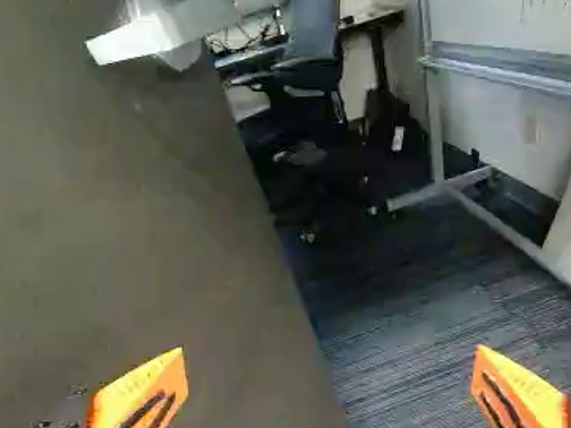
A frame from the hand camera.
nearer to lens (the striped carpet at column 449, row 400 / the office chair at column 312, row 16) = striped carpet
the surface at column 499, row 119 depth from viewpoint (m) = 1.58
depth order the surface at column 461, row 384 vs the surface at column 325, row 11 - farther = surface at column 325, row 11
